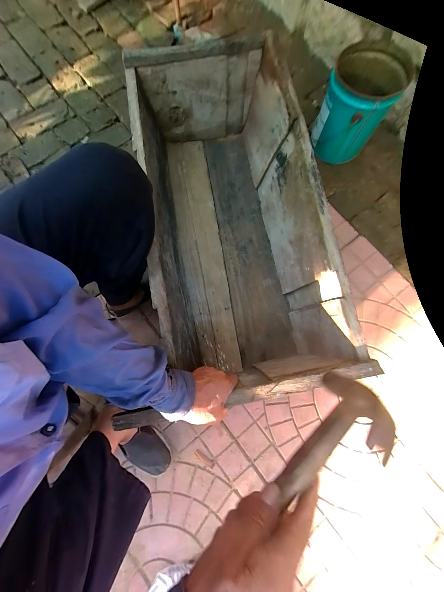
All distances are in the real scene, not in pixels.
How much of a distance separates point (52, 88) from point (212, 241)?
95.9cm

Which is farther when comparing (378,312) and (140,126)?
(378,312)

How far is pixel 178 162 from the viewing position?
2.769 ft

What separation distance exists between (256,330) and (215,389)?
1.199 feet

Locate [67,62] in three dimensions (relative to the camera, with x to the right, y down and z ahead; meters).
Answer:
(-0.653, -0.989, 0.908)

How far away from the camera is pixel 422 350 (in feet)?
2.415

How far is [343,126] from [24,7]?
1.442 meters

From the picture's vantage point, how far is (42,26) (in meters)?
0.914

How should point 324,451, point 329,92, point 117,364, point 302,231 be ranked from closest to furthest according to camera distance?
point 324,451 → point 117,364 → point 302,231 → point 329,92

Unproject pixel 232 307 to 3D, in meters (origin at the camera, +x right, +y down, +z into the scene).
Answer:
(0.036, 0.037, 0.715)

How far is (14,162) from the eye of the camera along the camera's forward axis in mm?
827

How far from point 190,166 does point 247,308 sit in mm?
598

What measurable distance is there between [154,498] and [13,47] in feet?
6.136

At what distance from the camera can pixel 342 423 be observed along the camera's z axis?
222mm

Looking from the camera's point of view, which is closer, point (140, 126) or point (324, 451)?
point (324, 451)

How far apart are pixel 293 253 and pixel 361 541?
2.813 ft

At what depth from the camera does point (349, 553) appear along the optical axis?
0.608 m

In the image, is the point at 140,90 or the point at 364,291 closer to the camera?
the point at 140,90

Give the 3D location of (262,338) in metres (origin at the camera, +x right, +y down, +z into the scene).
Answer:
(0.132, 0.139, 0.702)

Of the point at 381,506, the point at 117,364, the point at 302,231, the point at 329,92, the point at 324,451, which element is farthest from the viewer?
the point at 329,92

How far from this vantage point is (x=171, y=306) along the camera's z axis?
468mm

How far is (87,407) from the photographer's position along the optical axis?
0.676 m

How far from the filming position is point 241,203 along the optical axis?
0.803 m
